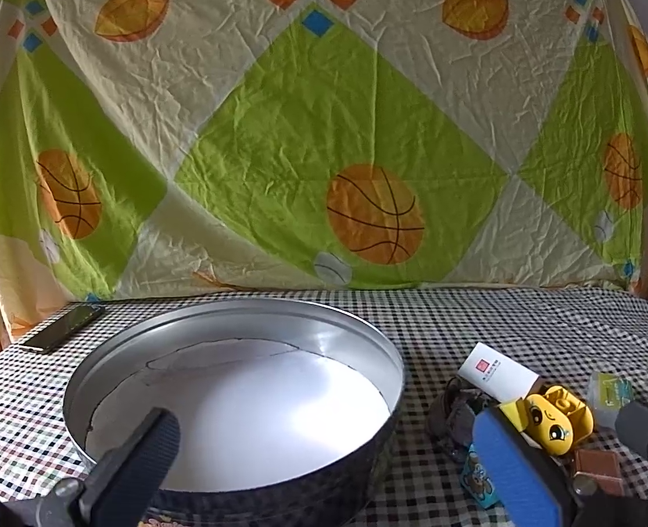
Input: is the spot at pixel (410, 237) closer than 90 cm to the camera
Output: yes
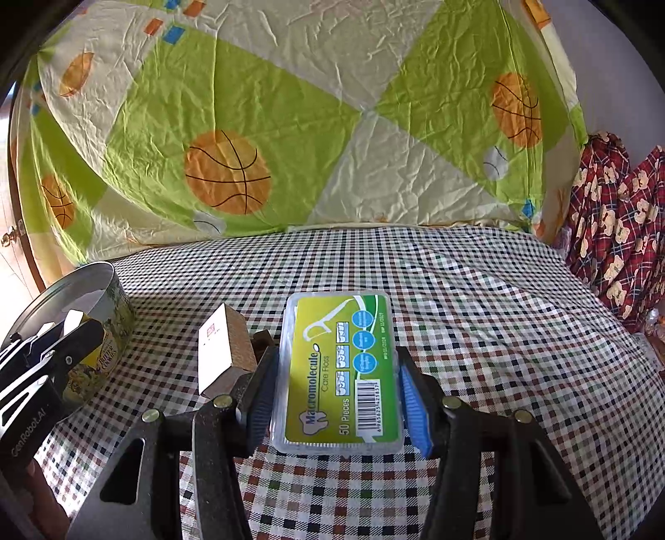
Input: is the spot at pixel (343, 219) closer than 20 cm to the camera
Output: no
